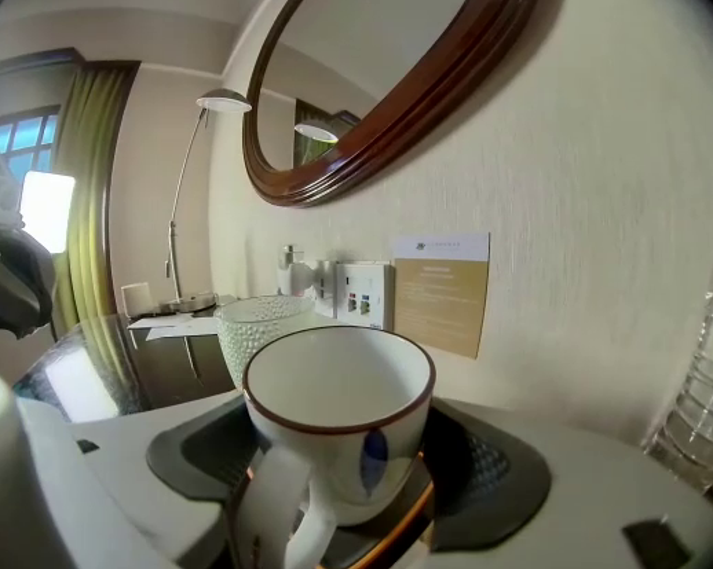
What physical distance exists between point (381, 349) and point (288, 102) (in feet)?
1.806

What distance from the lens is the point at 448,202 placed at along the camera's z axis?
188mm

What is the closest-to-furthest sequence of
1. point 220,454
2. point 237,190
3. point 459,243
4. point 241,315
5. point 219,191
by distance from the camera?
point 220,454, point 241,315, point 459,243, point 237,190, point 219,191

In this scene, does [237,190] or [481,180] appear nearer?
[481,180]

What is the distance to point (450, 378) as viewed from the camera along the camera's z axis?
0.655 feet

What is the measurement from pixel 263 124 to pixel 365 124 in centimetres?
44.6

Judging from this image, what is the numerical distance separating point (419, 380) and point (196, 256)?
1.393 meters

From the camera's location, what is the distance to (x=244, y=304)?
16.8cm

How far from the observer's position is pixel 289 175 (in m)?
0.339

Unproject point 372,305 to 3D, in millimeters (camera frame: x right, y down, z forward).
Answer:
(20, 27, 261)

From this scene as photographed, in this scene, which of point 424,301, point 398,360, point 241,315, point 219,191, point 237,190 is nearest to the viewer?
point 398,360

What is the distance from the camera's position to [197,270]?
1.053 meters

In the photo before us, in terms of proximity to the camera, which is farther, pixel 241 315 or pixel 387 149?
pixel 387 149

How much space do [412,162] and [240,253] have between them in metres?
0.637

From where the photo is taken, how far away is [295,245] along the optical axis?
0.387 m

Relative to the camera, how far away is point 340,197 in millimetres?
289

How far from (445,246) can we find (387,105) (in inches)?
6.63

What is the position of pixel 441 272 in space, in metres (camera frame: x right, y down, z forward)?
(0.085, -0.012, 0.201)

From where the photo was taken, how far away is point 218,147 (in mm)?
884

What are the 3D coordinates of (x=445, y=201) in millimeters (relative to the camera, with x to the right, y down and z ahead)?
(87, -82, 190)

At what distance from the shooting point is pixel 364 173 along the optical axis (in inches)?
9.36

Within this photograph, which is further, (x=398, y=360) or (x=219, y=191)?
(x=219, y=191)

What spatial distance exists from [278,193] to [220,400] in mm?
384
